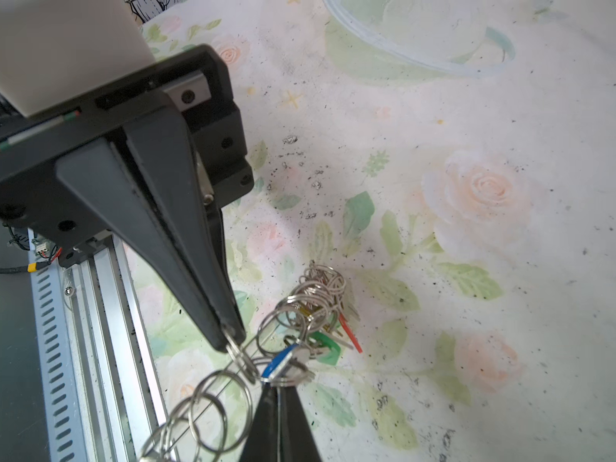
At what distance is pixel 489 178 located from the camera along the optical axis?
288 millimetres

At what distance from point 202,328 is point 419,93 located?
0.351 metres

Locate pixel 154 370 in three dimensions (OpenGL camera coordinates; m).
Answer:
(-0.160, -0.136, -0.246)

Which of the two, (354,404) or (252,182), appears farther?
(354,404)

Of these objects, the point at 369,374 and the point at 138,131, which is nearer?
the point at 138,131

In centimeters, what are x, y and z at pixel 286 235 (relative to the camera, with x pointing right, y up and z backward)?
(-2.6, -0.6, -28.4)

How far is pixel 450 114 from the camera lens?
1.045ft

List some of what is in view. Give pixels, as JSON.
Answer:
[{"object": "keys", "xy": [324, 343]}, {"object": "blue plastic key", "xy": [278, 362]}]

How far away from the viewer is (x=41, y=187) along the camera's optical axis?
0.081m

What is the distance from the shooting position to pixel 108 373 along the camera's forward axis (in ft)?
0.814

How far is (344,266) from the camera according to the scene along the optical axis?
267mm

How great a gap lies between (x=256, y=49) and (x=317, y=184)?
0.237 metres

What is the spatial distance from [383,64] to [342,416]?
0.378 m

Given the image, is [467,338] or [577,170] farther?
[577,170]

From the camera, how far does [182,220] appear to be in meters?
0.084

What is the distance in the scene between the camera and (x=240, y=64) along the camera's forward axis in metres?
0.383

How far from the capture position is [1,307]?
0.282 m

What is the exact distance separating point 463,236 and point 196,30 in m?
0.482
